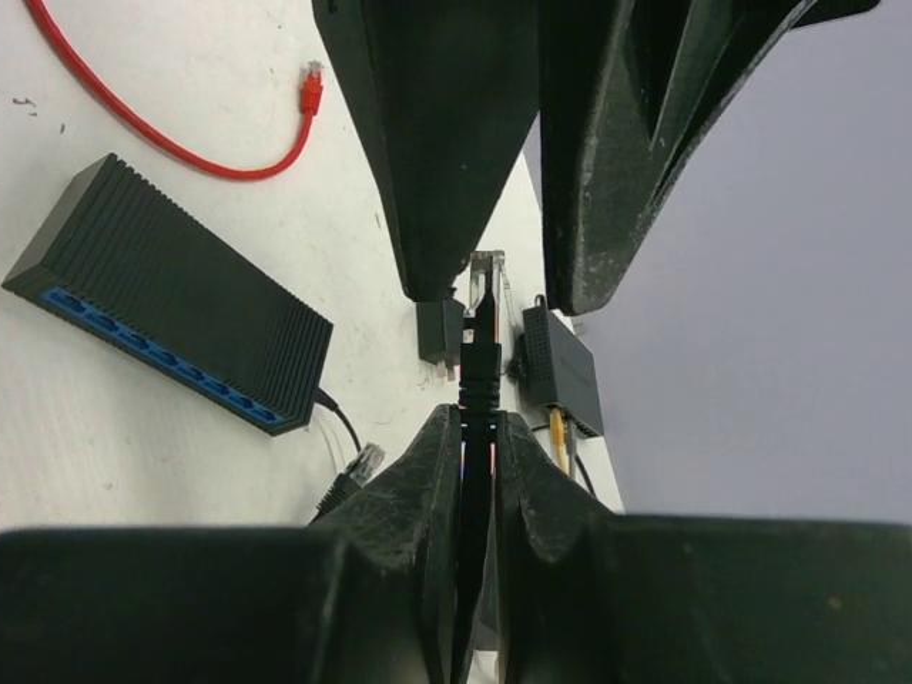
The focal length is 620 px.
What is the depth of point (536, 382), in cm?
58.3
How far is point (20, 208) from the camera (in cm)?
24.9
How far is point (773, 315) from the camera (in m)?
0.69
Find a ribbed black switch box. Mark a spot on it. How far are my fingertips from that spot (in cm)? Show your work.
Where the fingertips would meet: at (475, 417), depth ≈ 14.9 cm
Ribbed black switch box: at (121, 267), depth ≈ 25.2 cm
Forward = object depth - fingertip depth = 25.2 - 14.9 = 10.3 cm
Right of the fingertips ≈ -14.8 cm
Down from the fingertips ≈ -4.9 cm
Straight-line distance = √(forward² + right² + down²) = √(10.3² + (-14.8)² + (-4.9)²) = 18.7 cm
